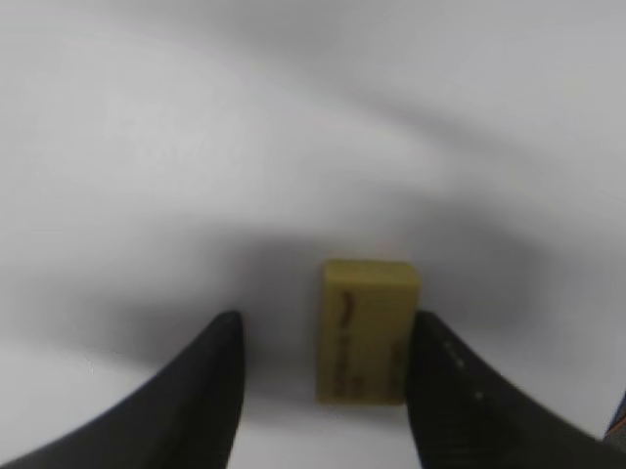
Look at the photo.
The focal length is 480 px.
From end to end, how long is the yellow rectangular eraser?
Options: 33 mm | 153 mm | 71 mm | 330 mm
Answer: 33 mm
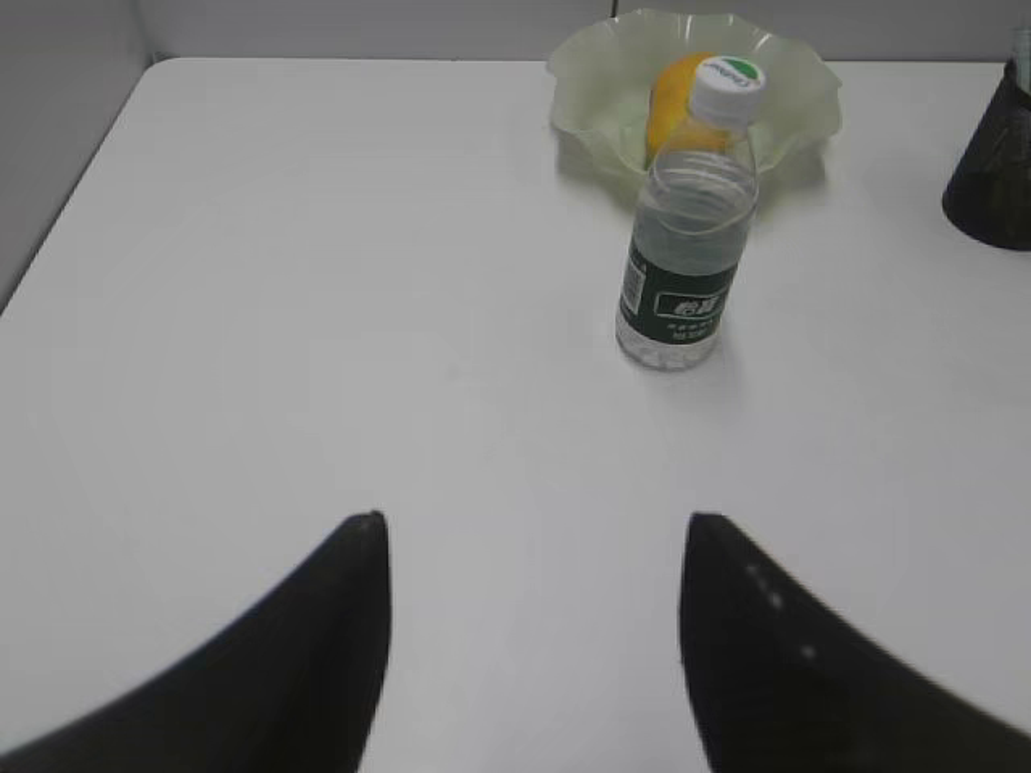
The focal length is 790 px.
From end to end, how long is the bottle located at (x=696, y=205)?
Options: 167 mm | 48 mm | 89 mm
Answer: 167 mm
